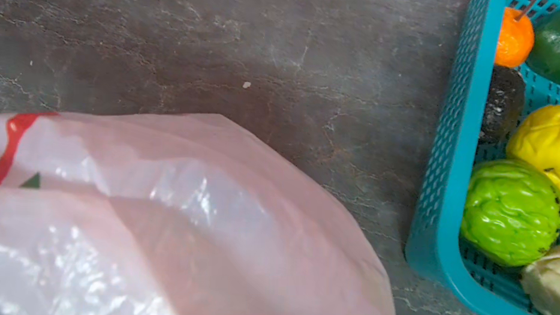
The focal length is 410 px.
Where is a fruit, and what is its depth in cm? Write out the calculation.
Location: (511, 210)
Opposite edges: (478, 249), (540, 173)
Size in pixels = sqrt((540 - 478)**2 + (249 - 173)**2) = 98 px
Actual size ~ 6.7 cm
Depth = focal length * actual size / size in pixels = 410 * 6.7 / 98 = 28.0 cm
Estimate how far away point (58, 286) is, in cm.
7.5
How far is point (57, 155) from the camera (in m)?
0.090
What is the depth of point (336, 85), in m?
0.368
